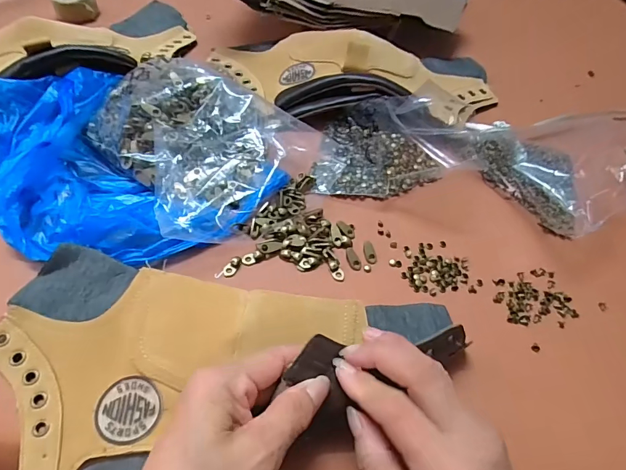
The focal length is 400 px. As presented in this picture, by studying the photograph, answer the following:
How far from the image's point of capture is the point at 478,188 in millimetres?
380

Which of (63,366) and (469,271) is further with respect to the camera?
(469,271)

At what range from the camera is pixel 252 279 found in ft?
1.02

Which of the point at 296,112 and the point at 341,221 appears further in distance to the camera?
the point at 296,112

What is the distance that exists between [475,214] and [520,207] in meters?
0.04

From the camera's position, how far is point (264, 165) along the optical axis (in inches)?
14.49

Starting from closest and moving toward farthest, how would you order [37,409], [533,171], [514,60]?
[37,409]
[533,171]
[514,60]

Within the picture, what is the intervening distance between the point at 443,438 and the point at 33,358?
0.826ft

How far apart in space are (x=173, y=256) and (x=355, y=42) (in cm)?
27.4

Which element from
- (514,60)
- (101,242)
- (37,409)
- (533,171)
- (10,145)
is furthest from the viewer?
(514,60)

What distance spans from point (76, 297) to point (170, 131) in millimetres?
161

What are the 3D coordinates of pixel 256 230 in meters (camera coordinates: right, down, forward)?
(-0.046, -0.004, 0.328)

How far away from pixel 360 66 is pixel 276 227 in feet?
0.65

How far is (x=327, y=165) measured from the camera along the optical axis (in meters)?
0.38

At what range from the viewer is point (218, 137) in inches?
14.50

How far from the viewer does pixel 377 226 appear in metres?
0.35

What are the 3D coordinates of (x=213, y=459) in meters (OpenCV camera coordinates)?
(-0.041, 0.092, 0.166)

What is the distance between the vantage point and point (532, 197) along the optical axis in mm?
368

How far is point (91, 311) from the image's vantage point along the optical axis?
0.28 metres

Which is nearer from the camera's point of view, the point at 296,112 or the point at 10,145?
the point at 10,145

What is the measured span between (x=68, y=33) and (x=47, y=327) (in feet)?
1.07

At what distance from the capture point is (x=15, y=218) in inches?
11.77

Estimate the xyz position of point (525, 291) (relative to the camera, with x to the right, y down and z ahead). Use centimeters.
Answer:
(16.8, 4.5, 31.9)
